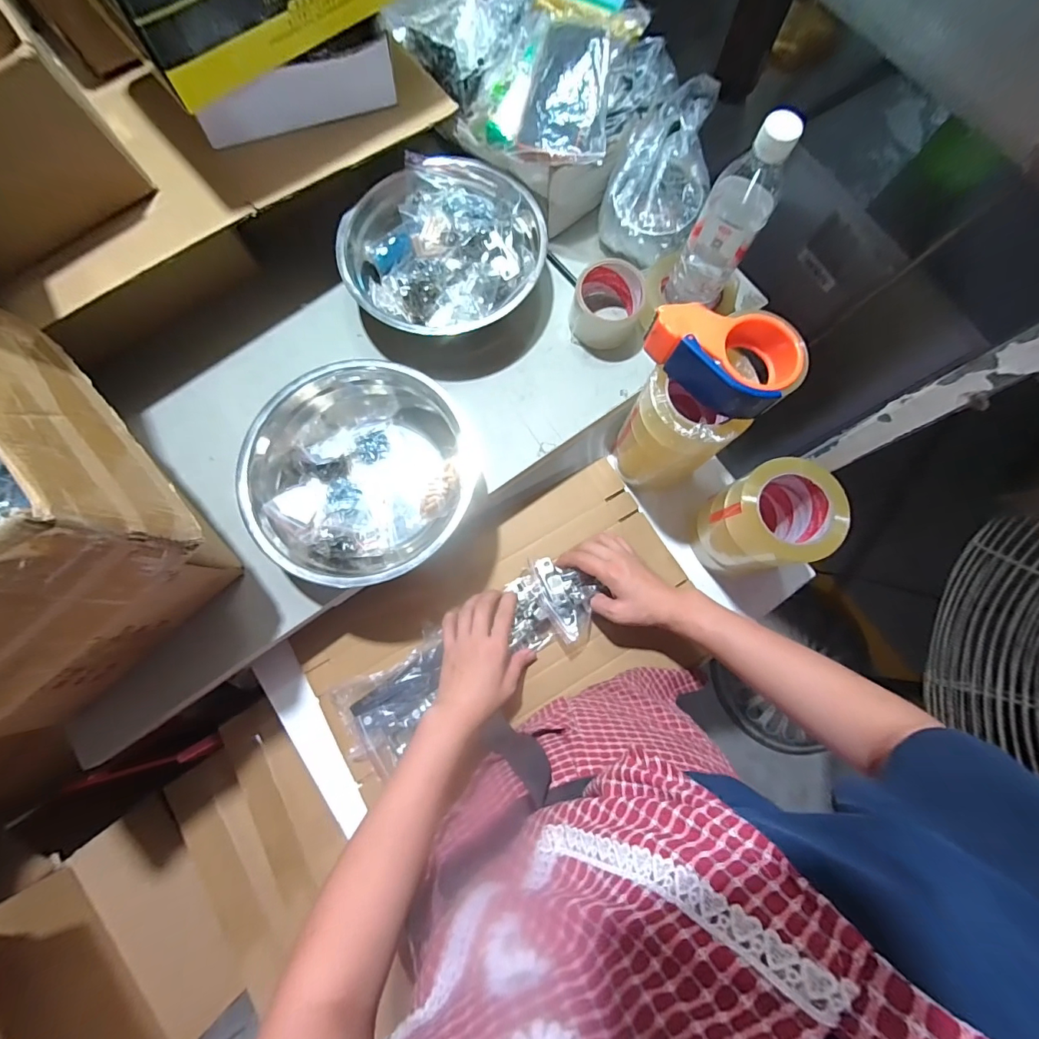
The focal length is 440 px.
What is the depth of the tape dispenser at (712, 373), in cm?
42.9
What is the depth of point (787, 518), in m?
0.454
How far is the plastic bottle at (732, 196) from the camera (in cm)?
45.9
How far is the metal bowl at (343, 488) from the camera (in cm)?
50.4
